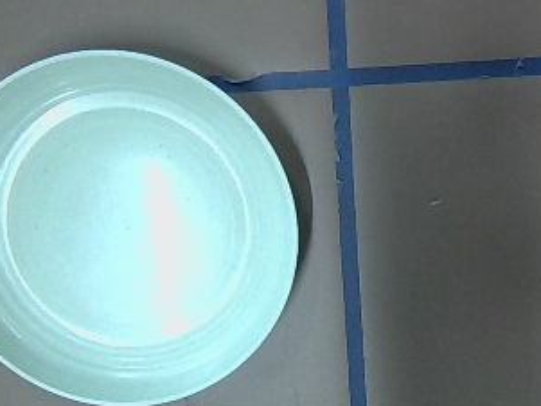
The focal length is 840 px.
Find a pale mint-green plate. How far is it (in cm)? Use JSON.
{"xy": [117, 230], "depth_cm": 47.6}
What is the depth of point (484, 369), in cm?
50.4
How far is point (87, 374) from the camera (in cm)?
48.5
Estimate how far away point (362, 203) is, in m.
0.480
